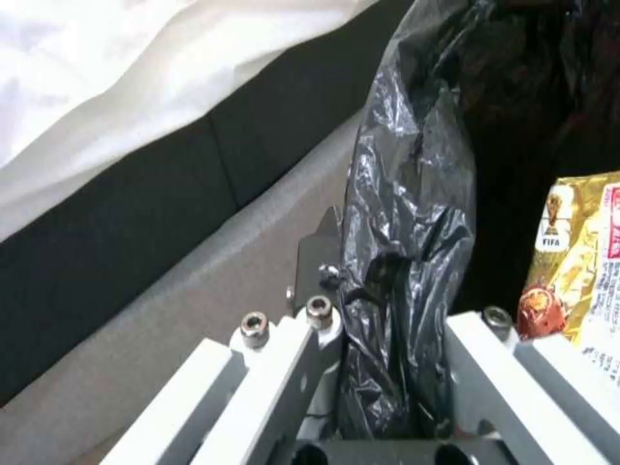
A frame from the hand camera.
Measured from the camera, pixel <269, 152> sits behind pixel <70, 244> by 3.9 in.
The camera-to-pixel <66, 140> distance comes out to 9.2 in.
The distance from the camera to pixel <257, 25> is 12.2 in.
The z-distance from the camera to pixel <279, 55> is 13.9 in.
